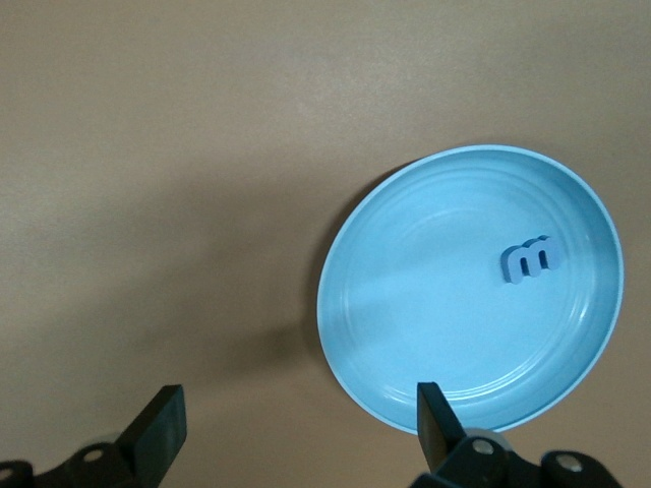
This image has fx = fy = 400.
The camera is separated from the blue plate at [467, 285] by twenty-seven centimetres.
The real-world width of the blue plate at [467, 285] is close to nineteen centimetres.
